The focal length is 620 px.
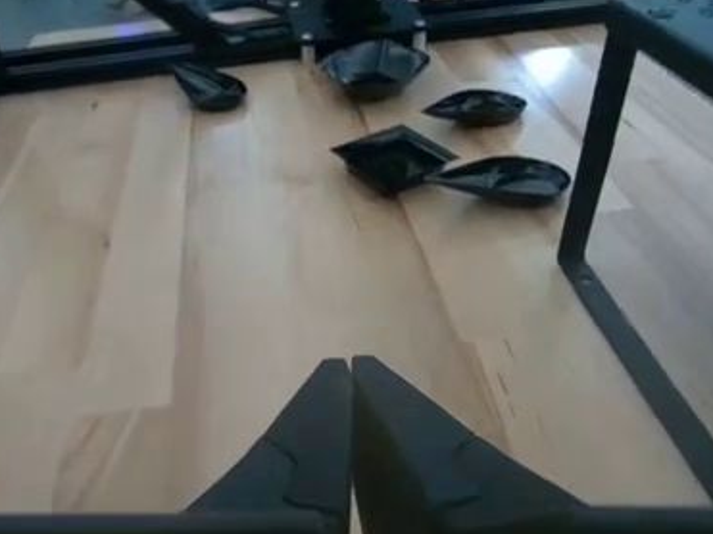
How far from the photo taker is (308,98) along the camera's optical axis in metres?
0.526

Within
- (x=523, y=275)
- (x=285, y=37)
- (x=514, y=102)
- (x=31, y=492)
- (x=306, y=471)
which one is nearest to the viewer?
(x=306, y=471)

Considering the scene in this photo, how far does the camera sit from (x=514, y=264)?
35.1 cm

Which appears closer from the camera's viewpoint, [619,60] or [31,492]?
[31,492]

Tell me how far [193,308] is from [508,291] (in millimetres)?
166

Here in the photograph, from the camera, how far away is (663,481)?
0.810 feet

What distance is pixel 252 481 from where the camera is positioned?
0.204 feet

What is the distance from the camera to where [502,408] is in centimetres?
27.4

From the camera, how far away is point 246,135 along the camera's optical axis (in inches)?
18.90

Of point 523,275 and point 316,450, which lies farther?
point 523,275

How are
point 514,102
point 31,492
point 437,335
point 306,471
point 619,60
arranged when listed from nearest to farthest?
point 306,471, point 31,492, point 619,60, point 437,335, point 514,102

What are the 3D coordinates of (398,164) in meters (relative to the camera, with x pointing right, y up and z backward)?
(0.027, 0.067, -0.416)

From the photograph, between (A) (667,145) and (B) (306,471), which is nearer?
(B) (306,471)

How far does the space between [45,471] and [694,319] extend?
306 millimetres

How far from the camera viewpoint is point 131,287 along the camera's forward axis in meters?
0.340

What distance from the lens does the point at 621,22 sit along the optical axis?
0.263 metres

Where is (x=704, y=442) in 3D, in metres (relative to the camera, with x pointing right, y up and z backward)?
(0.137, -0.070, -0.260)

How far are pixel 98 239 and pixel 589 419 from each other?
29.2 centimetres

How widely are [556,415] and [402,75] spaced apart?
13.22 inches

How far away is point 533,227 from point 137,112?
0.343 meters

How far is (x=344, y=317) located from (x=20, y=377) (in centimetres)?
16.4

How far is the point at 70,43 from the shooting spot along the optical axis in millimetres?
614

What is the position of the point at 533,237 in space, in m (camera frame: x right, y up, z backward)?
(0.100, 0.017, -0.370)
